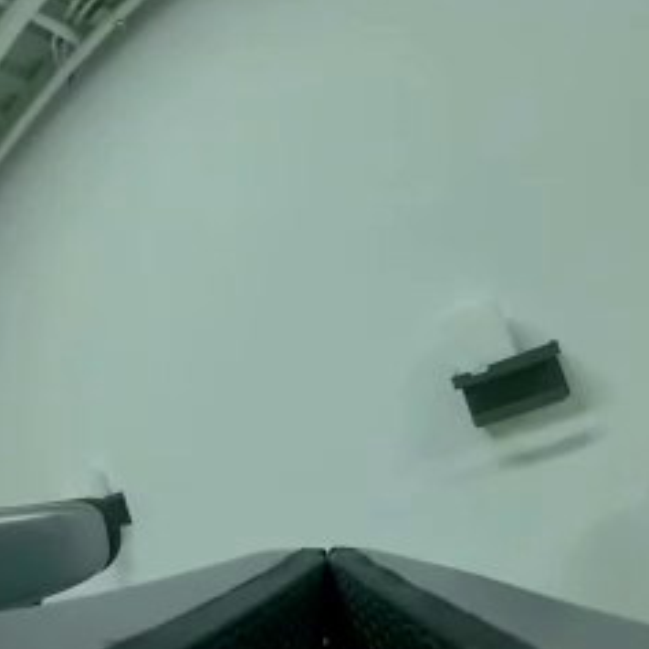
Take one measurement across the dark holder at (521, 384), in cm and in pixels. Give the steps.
True size ≈ 17.4 cm
Edge pixels: (468, 402), (563, 368)
Apparent size = √((563 - 468)² + (402 - 368)²) = 101 px
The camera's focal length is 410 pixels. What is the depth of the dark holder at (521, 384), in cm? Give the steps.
Depth = focal length × true size / apparent size = 410 × 17.4 / 101 = 70.6 cm
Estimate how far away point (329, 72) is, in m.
0.822
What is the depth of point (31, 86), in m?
1.464
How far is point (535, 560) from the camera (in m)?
0.658
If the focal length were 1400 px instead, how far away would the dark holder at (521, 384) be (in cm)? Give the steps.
Depth = focal length × true size / apparent size = 1400 × 17.4 / 101 = 241.2 cm
